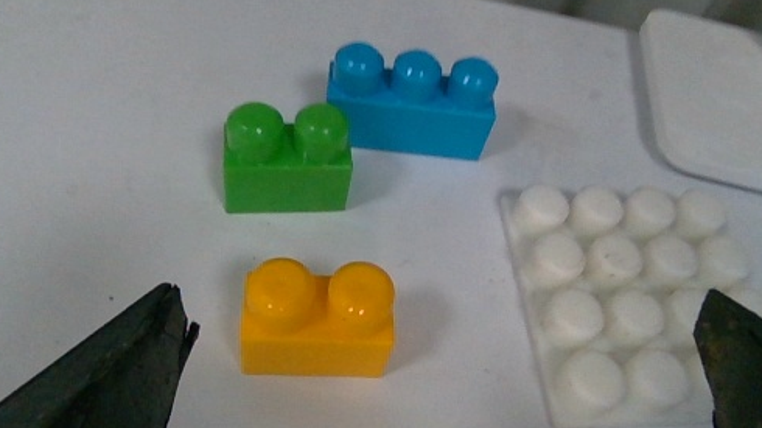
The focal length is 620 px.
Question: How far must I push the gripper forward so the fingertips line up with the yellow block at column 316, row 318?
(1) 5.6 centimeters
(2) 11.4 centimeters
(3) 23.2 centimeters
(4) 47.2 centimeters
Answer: 2

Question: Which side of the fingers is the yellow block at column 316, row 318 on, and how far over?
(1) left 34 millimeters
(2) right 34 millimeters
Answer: 1

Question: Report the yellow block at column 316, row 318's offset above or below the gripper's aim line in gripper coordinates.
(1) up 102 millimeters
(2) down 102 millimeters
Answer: 2

